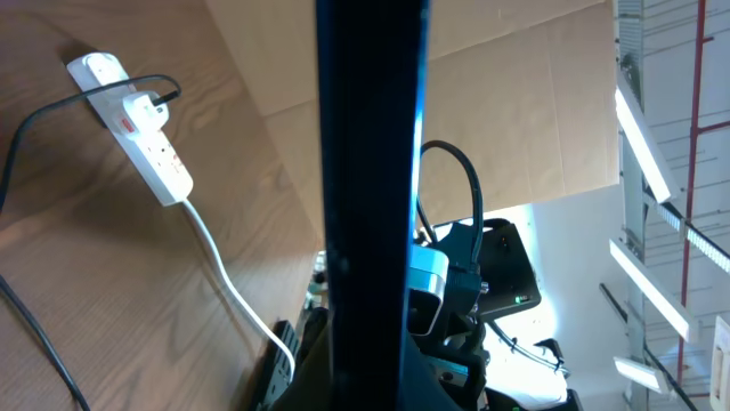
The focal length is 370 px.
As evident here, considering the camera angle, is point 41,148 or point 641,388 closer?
point 41,148

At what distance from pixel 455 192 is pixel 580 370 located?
4738 mm

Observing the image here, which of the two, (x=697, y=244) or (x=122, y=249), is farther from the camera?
(x=697, y=244)

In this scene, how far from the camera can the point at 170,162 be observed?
20.57 inches

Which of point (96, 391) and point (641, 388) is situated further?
point (641, 388)

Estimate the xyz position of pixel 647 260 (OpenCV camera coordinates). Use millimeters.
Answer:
(2664, 523, 3496)

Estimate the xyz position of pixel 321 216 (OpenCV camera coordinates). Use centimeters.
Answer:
(-13.3, 2.9, 105.9)

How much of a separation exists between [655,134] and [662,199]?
52.7cm

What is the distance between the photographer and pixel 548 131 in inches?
33.25

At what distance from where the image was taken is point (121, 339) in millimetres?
412

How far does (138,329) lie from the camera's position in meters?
0.437

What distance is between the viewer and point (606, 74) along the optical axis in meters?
0.762

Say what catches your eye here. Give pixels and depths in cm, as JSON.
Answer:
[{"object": "socket strip", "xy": [164, 169], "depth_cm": 50.8}]

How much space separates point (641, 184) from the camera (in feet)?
10.862

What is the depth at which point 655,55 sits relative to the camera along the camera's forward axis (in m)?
2.571

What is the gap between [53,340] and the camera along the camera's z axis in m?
0.347

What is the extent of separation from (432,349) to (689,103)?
11.539 ft

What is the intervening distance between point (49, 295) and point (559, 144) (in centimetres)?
93.4
